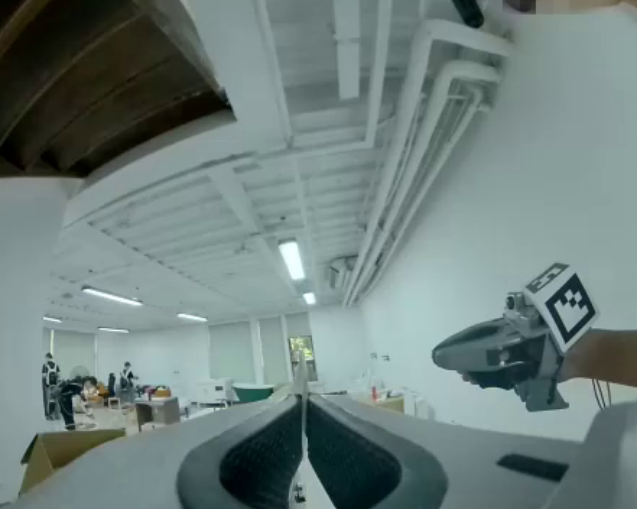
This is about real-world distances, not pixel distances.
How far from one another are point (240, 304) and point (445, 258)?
167.49 inches

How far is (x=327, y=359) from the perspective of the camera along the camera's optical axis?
15.365ft

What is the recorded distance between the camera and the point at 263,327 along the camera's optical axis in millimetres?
5012

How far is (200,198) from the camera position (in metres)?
1.847

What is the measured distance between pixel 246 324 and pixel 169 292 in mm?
2060

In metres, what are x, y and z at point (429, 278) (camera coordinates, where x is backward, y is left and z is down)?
(-2.107, -1.130, 0.219)

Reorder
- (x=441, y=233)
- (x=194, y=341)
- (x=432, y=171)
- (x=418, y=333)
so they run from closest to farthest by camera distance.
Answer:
1. (x=432, y=171)
2. (x=441, y=233)
3. (x=418, y=333)
4. (x=194, y=341)

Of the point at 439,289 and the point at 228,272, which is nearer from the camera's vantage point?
the point at 439,289

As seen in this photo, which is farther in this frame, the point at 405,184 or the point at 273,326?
the point at 273,326

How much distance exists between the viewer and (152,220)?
191.2 centimetres

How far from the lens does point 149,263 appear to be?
100.28 inches

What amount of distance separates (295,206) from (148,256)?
7.085 feet

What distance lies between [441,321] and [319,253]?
1.969m

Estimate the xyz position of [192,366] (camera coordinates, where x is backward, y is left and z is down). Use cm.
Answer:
(-452.0, 318.1, 279.4)

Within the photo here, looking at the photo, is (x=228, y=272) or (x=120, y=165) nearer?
(x=120, y=165)

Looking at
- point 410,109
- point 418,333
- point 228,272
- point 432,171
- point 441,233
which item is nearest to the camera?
point 410,109

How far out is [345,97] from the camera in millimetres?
1003

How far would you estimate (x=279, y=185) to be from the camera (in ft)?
6.359

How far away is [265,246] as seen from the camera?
8.086 feet

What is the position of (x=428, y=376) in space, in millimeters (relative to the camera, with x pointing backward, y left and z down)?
(-2128, -1283, 1343)

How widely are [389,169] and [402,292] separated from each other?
1852 mm

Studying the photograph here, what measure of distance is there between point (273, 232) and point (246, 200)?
1.447ft

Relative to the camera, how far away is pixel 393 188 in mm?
1713
